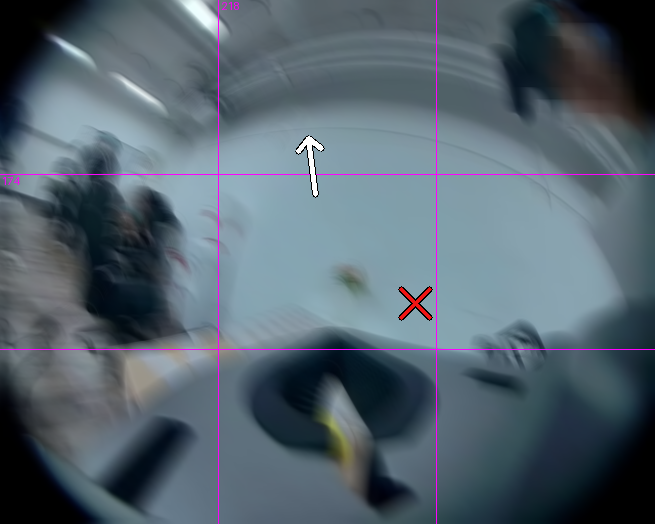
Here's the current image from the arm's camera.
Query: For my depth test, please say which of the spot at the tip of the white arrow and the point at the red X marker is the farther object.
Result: That would be the spot at the tip of the white arrow.
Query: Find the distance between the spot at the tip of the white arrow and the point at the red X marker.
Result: 162.0 centimetres
